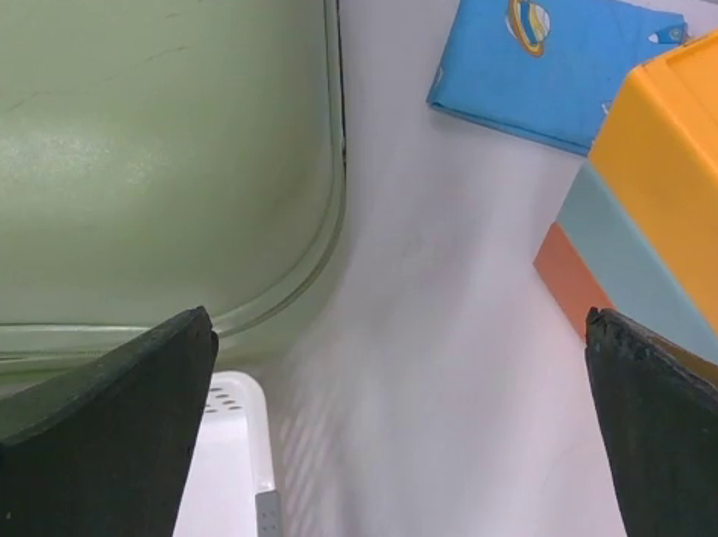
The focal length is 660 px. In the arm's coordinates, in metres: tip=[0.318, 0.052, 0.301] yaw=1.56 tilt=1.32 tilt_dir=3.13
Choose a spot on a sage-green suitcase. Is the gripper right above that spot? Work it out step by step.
Sage-green suitcase: pixel (55, 135)
Going straight down, the gripper lands at: (397, 466)
Offset right in the picture ≈ -0.127 m
Offset up in the picture ≈ 0.092 m
Picture right, in the arm's axes = (cos(yaw), sin(yaw)) = (cos(1.56), sin(1.56)) = (0.011, 1.000)
Picture up, in the arm's axes = (-sin(yaw), cos(yaw)) = (-1.000, 0.011)
Move = offset right · picture right + offset up · picture up = -0.127 · (0.011, 1.000) + 0.092 · (-1.000, 0.011) = (-0.093, -0.126) m
Goal = tip + move = (0.318, 0.052) + (-0.093, -0.126) = (0.225, -0.074) m
Length of the move = √((-0.093)² + (-0.126)²) = 0.157 m
Lined up (within 0.02 m)? 0.157 ≥ 0.02, so no
